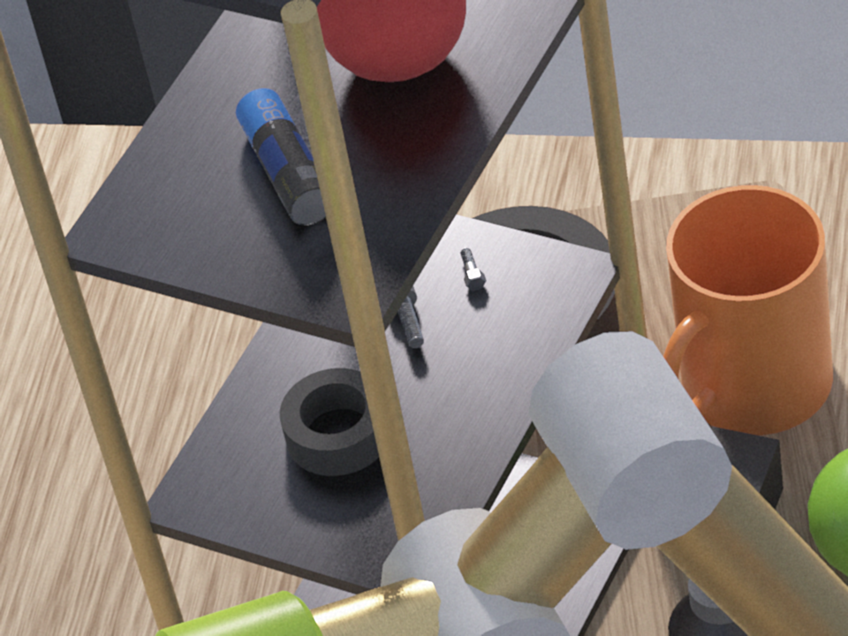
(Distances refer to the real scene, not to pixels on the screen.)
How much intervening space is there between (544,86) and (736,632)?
5.973 ft

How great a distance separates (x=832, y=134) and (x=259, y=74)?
184.8 cm

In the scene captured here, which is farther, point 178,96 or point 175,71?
point 175,71

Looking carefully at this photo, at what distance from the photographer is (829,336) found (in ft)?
5.792

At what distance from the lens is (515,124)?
3316mm

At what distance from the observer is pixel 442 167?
140.9 cm

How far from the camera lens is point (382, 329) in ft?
4.398

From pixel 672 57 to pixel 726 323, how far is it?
1665 mm

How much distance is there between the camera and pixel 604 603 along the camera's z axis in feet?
5.617

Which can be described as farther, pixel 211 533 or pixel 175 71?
pixel 175 71

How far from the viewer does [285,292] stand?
1371mm

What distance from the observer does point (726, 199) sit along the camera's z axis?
1.752 metres

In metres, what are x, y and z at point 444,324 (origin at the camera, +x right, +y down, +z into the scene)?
(0.010, 0.003, 1.598)

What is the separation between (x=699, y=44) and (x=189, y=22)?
0.651 m

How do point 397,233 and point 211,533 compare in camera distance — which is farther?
point 211,533

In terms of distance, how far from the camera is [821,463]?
175.6 cm

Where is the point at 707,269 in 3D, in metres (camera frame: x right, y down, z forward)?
(0.156, -0.026, 1.785)
